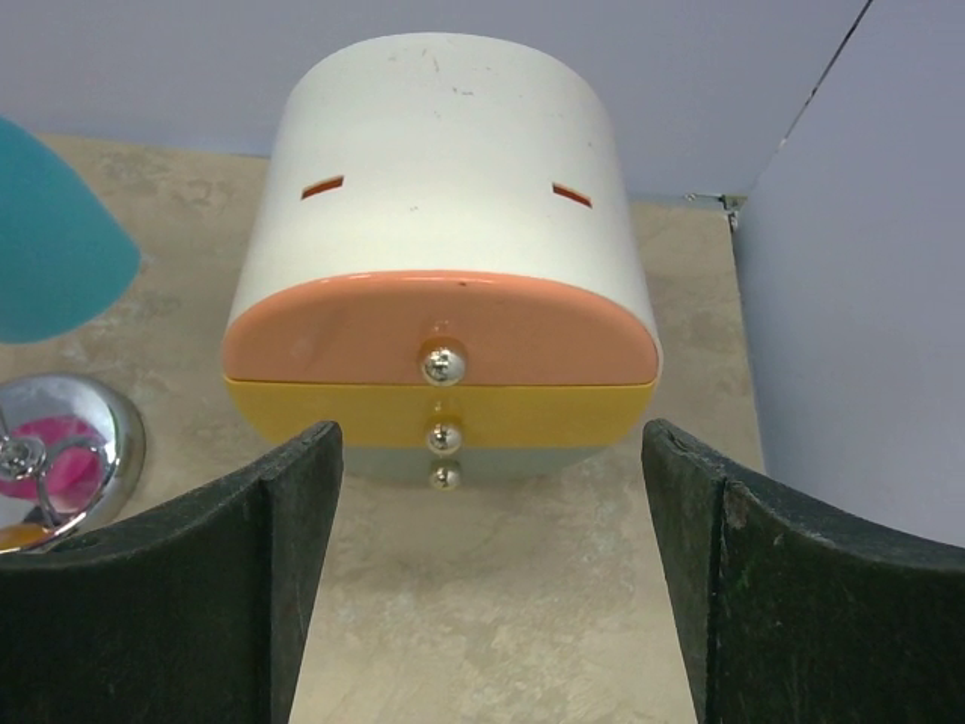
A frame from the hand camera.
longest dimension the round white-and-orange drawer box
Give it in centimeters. 27.8
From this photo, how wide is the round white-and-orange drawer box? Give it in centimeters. 19.5
